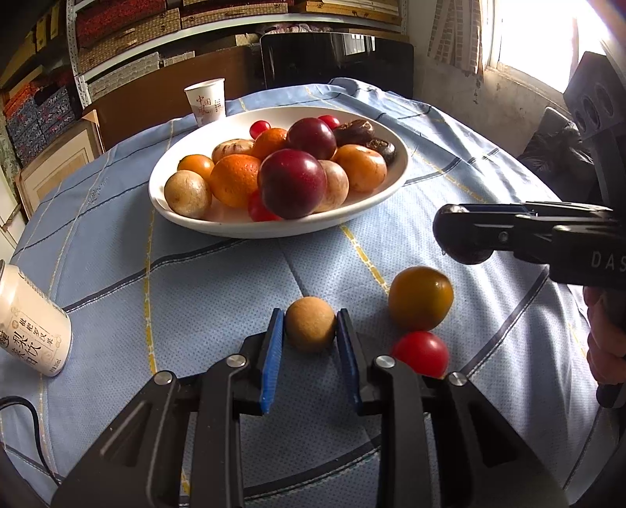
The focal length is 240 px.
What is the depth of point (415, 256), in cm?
16.4
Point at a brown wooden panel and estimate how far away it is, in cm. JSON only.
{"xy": [156, 90], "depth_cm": 74.7}
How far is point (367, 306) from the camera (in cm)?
14.1
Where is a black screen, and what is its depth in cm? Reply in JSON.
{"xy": [336, 58], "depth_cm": 92.6}
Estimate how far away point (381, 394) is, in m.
0.067
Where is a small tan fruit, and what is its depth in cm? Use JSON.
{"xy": [310, 329], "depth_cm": 10.9}
